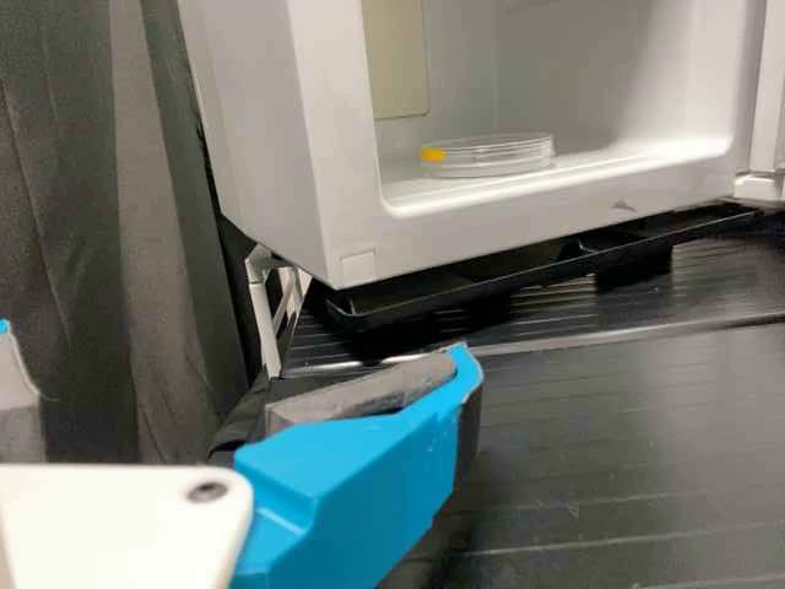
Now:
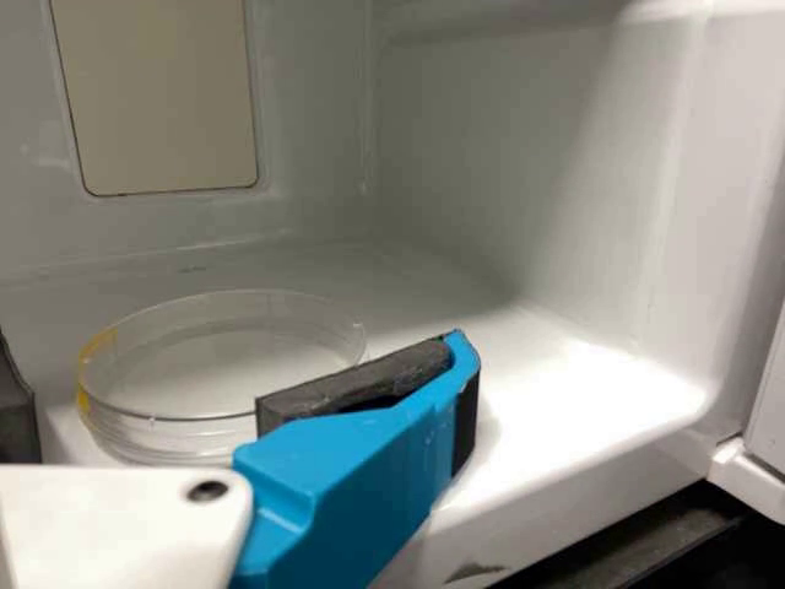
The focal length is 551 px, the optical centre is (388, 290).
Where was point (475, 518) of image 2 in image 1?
[620, 175]
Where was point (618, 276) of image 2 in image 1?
[673, 98]
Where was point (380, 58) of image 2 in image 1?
[505, 24]
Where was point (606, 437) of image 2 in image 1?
[676, 158]
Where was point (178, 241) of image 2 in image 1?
[385, 150]
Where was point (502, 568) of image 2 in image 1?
[632, 211]
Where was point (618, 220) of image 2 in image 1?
[670, 68]
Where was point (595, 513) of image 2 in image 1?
[674, 195]
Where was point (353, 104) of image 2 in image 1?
[485, 58]
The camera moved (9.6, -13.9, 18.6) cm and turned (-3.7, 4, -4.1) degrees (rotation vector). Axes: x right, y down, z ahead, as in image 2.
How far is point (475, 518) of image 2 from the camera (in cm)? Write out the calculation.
Same point in image 1: (620, 175)
Lens distortion: small
Corrected for the turn = (620, 175) rotated by (3.7, -4, 4.1) degrees = (588, 156)
Shift in y = 156 - 518 = -362 px
Pixels from centre = 156 - 290 = -134 px
Depth = (focal length × move down - pixels from centre × move ahead) / shift = (551 × (-13.9) - (-134) × 18.6) / (-362) = (-7658.9 - (-2492.4)) / (-362) = -5166.5 / (-362) = 14.3 cm
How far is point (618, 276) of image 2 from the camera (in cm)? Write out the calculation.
Same point in image 1: (673, 98)
Lens distortion: small
Corrected for the turn = (673, 98) rotated by (3.7, -4, 4.1) degrees = (646, 84)
Shift in y = 84 - 276 = -192 px
Pixels from centre = 84 - 290 = -206 px
Depth = (focal length × move down - pixels from centre × move ahead) / shift = (551 × (-13.9) - (-206) × 18.6) / (-192) = (-7658.9 - (-3831.6)) / (-192) = -3827.3 / (-192) = 19.9 cm
